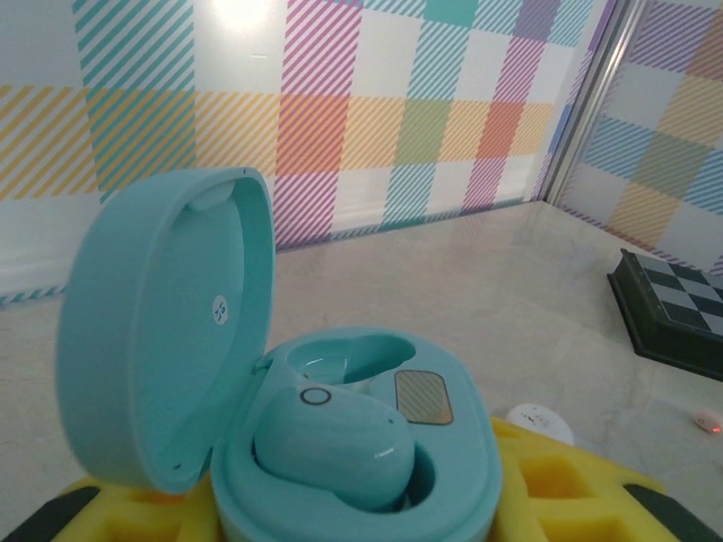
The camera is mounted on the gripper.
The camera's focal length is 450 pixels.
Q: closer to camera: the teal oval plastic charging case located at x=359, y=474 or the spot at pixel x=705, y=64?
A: teal oval plastic charging case located at x=359, y=474
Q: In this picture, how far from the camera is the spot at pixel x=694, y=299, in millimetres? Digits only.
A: 492
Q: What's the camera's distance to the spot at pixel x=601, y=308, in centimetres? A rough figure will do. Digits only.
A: 52
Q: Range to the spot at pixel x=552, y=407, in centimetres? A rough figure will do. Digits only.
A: 37
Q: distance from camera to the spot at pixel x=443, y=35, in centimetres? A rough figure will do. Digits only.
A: 54
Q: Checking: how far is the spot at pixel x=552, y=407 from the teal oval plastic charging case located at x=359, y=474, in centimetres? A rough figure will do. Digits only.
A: 37
